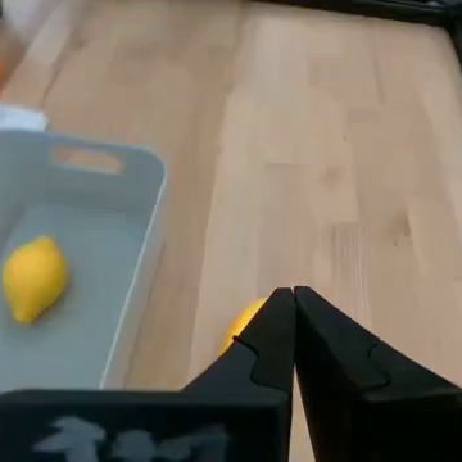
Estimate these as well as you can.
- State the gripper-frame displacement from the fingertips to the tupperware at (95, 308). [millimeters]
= left 133, then down 114, then forward 184
